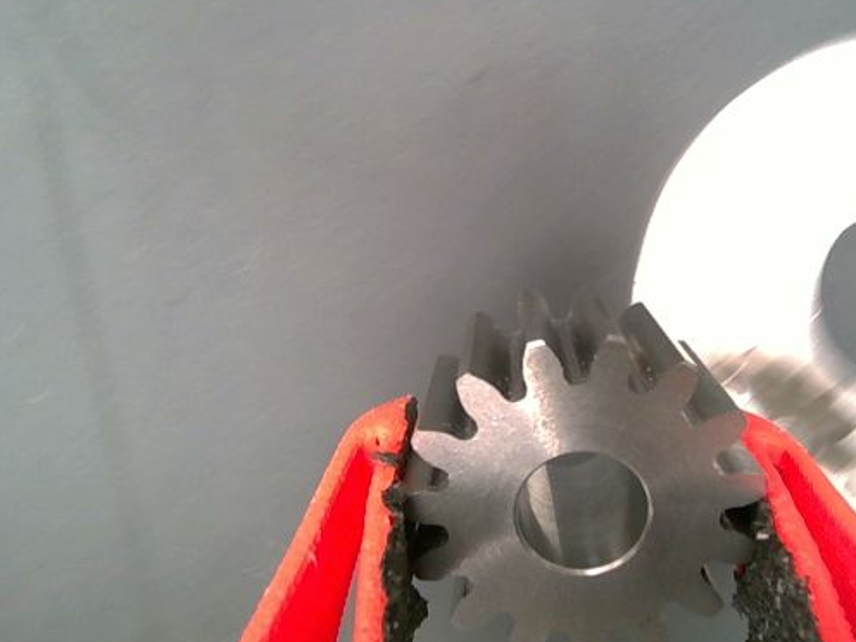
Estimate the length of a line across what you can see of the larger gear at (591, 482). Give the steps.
Real size: about 4.0 cm
Edges: (413, 464), (754, 500)
Size in pixels = sqrt((754 - 413)^2 + (500 - 464)^2) = 343 px
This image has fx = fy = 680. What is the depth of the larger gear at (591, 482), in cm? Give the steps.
Depth = focal length * real size / size in pixels = 680 * 4.0 / 343 = 7.9 cm
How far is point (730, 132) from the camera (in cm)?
17.8
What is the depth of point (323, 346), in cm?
18.9
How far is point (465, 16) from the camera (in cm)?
18.0
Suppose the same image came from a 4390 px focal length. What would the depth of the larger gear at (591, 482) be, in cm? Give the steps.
Depth = focal length * real size / size in pixels = 4390 * 4.0 / 343 = 51.2 cm
